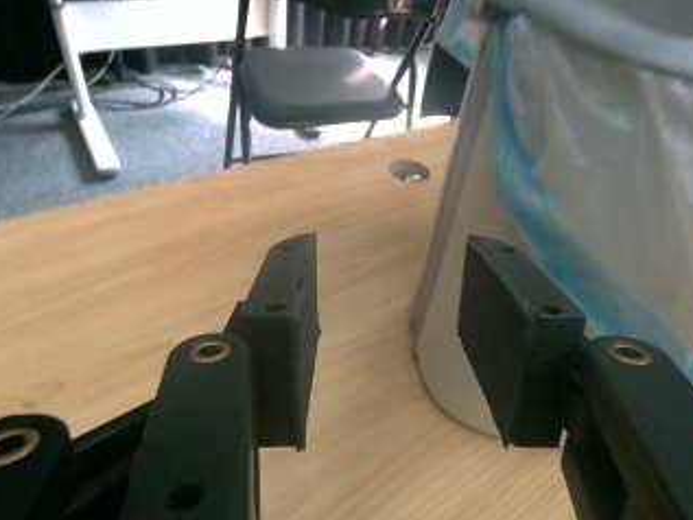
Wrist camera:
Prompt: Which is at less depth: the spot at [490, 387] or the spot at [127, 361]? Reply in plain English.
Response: The spot at [490, 387] is in front.

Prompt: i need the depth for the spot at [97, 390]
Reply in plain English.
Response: Around 308 mm.

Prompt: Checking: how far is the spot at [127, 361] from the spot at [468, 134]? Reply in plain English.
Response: About 266 mm.

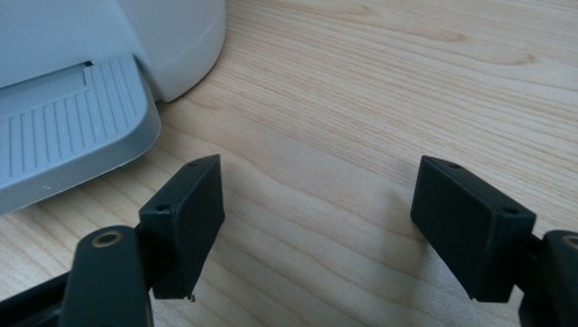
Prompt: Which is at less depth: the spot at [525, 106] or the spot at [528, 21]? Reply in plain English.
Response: The spot at [525, 106] is in front.

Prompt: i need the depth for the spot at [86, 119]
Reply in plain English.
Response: Around 90 mm.

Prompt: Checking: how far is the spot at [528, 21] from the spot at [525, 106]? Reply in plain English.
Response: About 62 mm.

